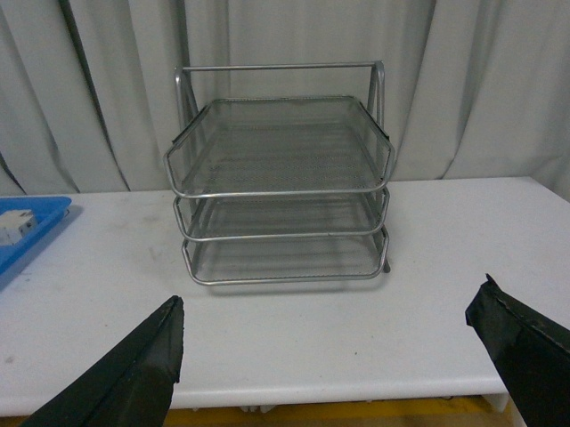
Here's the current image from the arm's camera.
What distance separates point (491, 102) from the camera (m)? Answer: 0.639
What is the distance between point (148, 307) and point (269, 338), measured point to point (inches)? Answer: 6.7
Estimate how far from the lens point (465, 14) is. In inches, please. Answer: 23.0
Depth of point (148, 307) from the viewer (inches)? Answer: 18.2
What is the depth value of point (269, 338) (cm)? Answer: 41.6
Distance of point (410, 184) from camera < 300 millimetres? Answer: no
